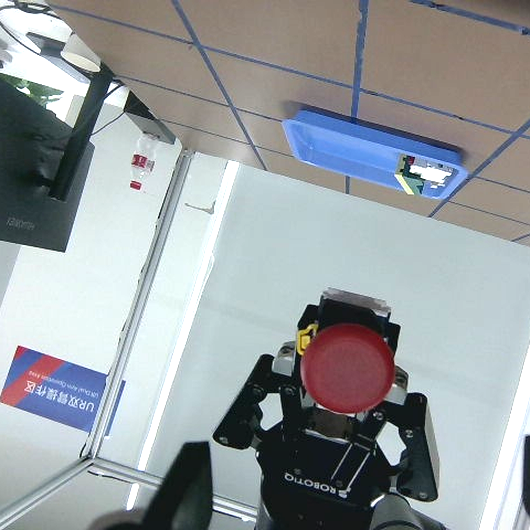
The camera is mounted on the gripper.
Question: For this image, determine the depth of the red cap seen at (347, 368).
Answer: Roughly 8.5 inches

